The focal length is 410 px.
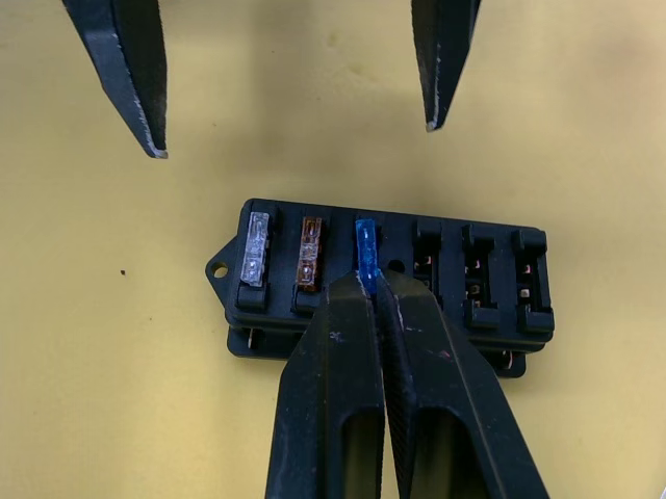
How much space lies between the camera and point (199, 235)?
0.132 m

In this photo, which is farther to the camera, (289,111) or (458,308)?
(289,111)

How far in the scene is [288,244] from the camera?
0.112 metres

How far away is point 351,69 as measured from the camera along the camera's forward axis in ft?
0.533

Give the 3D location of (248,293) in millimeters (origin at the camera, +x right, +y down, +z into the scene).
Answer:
(-21, 12, 103)

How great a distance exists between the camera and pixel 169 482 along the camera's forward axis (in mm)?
108

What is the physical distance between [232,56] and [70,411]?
0.432 feet

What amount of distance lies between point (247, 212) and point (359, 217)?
3.1 cm

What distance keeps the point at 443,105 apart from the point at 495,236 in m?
0.043

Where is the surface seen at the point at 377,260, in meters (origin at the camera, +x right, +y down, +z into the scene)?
(0.012, 0.003, 0.110)

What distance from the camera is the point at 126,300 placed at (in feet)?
0.399

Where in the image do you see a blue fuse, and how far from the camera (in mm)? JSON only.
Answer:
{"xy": [364, 244], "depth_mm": 105}

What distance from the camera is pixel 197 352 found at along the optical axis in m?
0.120

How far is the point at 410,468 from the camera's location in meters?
0.062

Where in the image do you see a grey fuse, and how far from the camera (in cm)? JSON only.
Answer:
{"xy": [255, 246], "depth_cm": 10.7}

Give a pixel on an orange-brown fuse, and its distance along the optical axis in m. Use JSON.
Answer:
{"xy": [309, 254], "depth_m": 0.108}

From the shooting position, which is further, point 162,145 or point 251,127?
point 251,127

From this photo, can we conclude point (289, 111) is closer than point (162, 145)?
No

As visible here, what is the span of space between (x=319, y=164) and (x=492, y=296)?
0.072m

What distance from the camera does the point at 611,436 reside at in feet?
0.406
